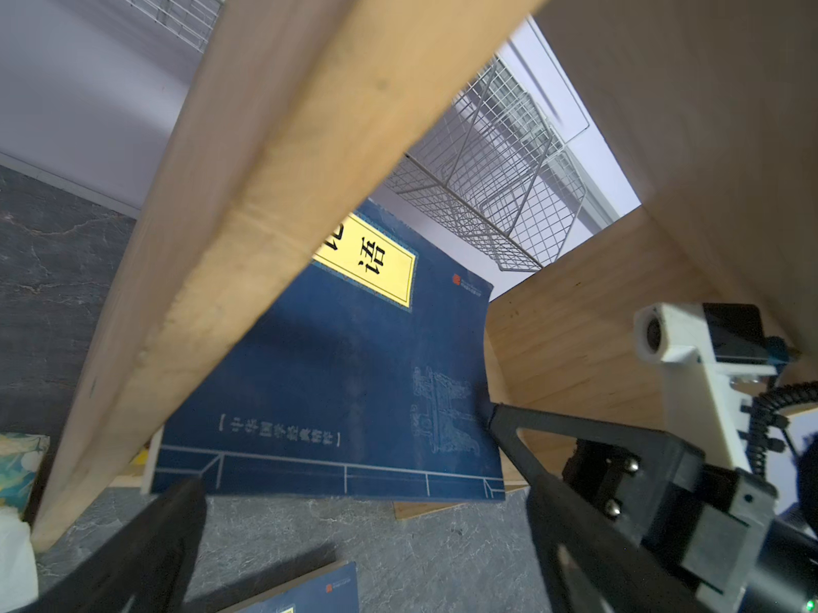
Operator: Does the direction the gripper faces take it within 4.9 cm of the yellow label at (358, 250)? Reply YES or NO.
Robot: YES
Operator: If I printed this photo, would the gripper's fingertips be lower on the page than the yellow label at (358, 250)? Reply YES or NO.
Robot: YES
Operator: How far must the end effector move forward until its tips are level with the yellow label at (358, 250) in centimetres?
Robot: approximately 11.6 cm
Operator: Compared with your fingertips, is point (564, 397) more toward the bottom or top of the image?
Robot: top
